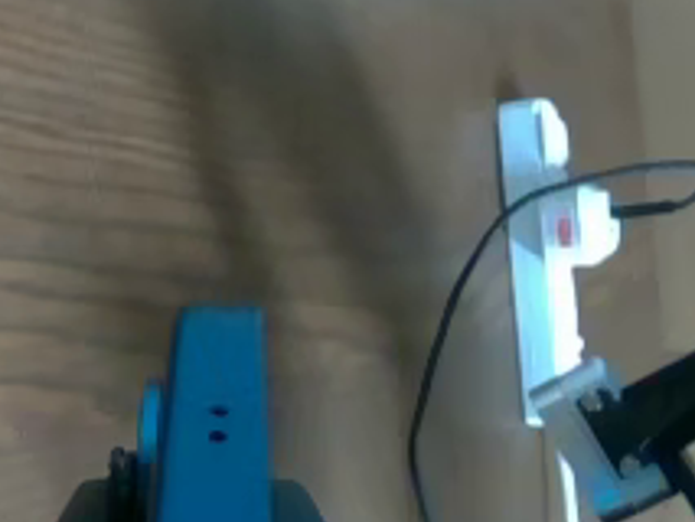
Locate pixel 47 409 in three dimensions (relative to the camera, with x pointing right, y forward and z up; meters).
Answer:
(-0.090, 0.311, -0.044)

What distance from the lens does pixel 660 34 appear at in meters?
1.08

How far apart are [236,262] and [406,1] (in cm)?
23.7

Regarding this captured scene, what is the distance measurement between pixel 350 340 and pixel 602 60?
58.2 cm

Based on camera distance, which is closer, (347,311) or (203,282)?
(203,282)

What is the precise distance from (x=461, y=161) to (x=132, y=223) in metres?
0.32

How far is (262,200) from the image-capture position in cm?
43.1

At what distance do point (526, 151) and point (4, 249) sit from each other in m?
0.46

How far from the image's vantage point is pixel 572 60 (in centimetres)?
89.1

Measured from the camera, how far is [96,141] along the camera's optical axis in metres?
0.34

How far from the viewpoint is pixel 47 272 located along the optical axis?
12.34 inches

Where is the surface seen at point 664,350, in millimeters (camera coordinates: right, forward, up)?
(300, 1090, -84)

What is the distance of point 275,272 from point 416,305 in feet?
0.47

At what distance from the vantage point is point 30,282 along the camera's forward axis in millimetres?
307

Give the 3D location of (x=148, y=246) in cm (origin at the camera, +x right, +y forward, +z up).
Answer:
(-6.9, 36.0, 0.5)

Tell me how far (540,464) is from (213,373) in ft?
2.17

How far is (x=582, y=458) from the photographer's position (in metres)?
0.30

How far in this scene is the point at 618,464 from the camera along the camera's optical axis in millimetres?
297

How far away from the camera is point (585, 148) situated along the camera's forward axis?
0.90 m
